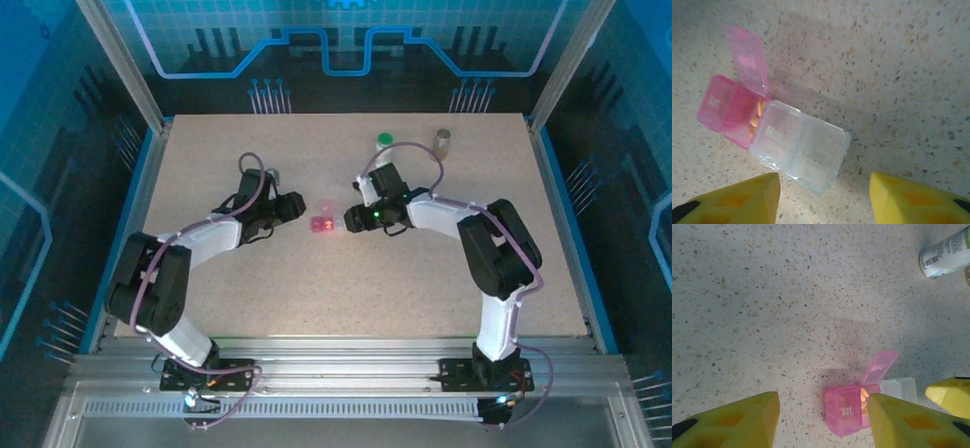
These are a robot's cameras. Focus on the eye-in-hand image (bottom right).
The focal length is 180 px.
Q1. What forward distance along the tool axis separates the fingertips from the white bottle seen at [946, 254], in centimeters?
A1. 21.7 centimeters

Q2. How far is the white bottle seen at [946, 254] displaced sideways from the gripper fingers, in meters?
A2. 0.175 meters right

